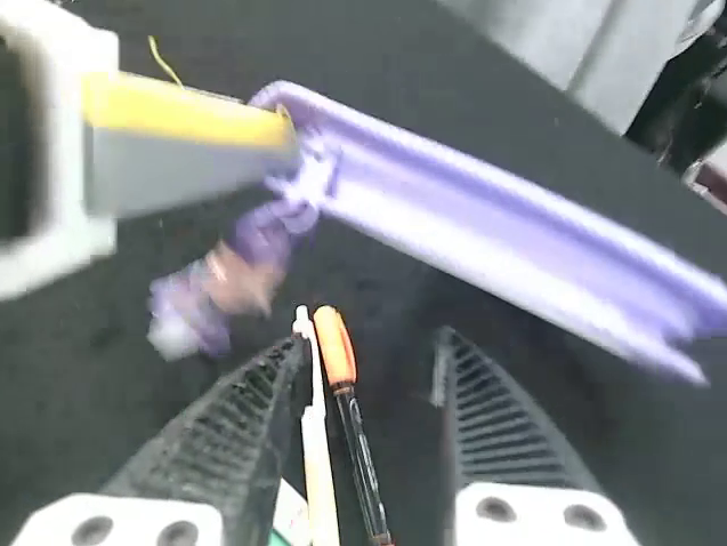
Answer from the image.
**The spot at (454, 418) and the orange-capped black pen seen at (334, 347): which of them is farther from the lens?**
the orange-capped black pen seen at (334, 347)

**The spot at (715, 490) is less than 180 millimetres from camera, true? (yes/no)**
no

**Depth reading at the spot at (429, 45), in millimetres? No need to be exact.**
393 millimetres

